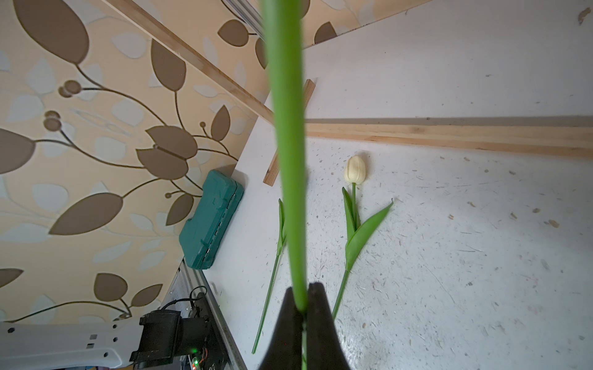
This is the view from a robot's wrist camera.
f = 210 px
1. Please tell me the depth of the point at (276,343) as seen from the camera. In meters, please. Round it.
0.07 meters.
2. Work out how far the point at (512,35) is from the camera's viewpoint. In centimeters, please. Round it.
26 centimeters.
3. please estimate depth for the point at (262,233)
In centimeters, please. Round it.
48 centimeters.
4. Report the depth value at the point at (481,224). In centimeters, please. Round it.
22 centimeters.
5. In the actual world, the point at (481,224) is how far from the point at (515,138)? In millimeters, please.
89 millimeters.
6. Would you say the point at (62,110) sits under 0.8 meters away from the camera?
Yes.
